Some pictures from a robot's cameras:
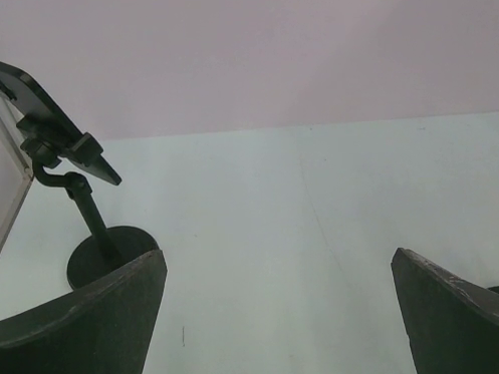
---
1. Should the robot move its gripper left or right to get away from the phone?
right
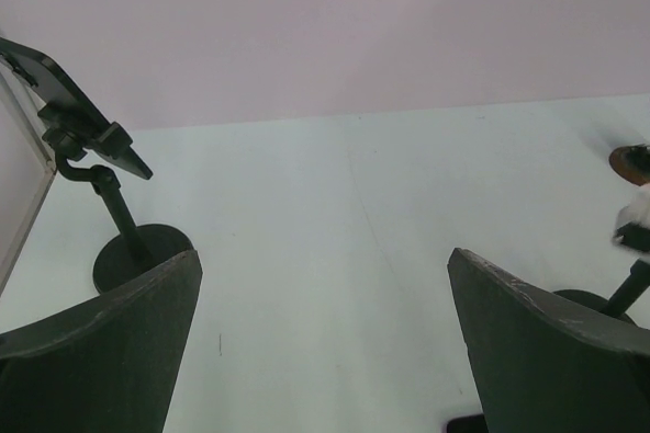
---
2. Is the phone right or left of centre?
left
